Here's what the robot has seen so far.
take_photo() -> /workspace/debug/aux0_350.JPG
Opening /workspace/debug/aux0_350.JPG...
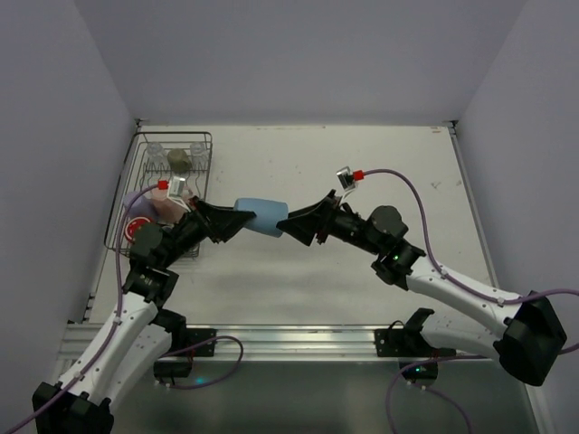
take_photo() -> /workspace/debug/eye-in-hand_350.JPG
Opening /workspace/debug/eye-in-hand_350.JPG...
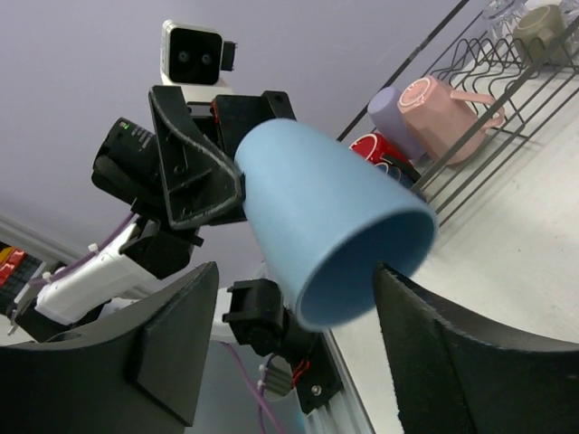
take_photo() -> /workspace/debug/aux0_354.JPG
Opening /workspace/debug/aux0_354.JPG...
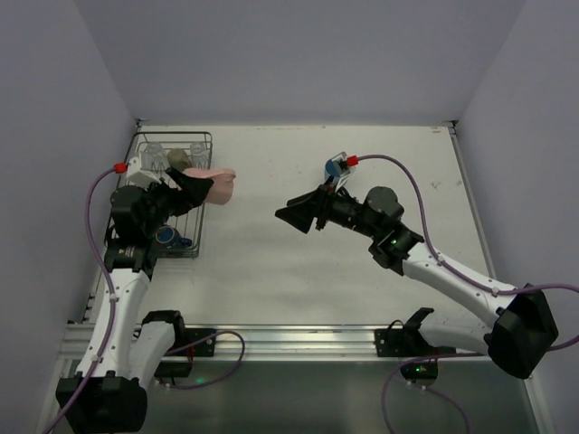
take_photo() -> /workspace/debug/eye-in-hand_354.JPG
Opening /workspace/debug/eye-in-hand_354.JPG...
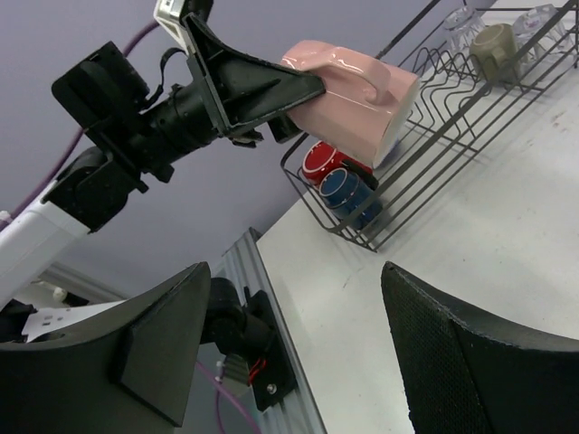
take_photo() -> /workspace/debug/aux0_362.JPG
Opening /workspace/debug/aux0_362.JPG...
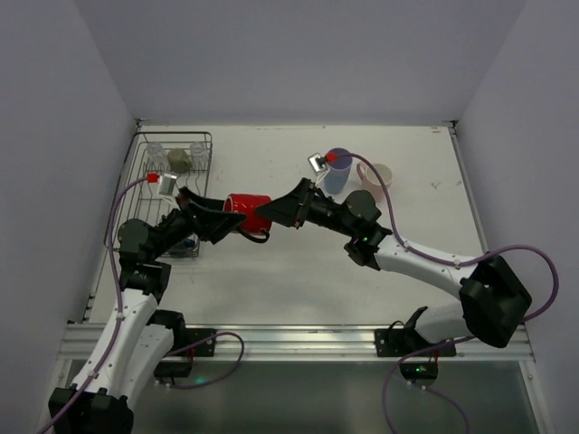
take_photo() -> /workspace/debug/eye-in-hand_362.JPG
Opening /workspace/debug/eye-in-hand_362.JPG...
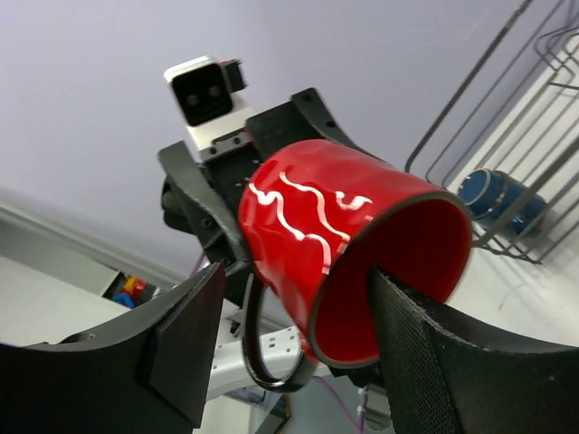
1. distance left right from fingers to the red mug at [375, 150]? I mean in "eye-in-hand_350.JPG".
right by 5 inches
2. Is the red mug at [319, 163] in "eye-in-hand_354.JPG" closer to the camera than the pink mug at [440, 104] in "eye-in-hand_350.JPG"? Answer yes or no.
no
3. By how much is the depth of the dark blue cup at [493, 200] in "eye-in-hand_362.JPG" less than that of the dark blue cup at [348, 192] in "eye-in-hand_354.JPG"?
4 inches
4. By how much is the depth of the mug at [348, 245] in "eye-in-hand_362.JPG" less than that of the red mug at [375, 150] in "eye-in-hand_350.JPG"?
16 inches
